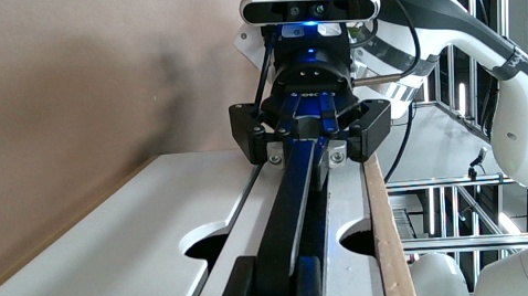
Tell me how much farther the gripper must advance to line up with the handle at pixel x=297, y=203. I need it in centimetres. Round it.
2 centimetres
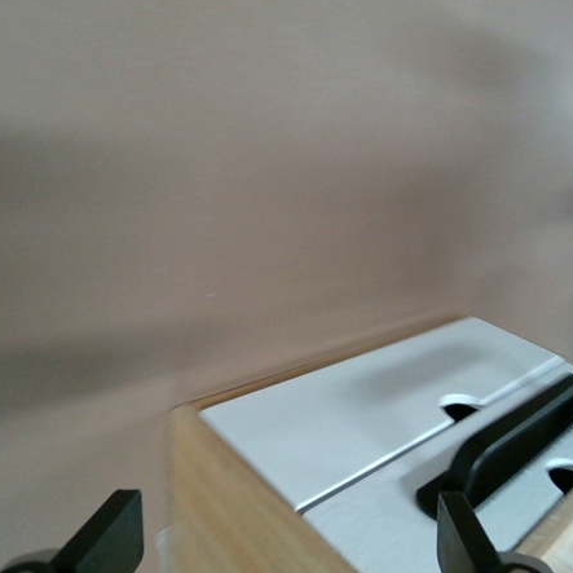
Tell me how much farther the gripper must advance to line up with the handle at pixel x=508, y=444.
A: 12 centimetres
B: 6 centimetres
A
